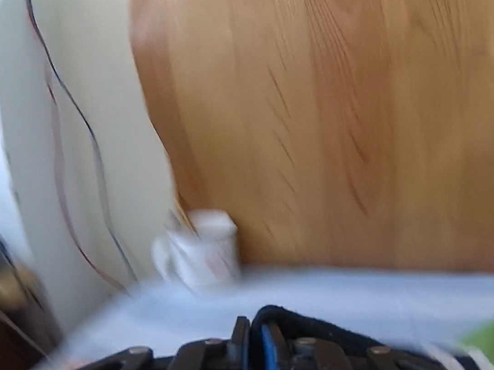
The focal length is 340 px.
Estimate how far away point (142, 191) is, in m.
0.543
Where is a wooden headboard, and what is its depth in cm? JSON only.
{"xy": [379, 99], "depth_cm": 37.1}
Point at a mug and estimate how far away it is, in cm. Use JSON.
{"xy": [201, 260], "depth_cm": 43.1}
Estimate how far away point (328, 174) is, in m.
0.419
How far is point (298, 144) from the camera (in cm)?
41.7
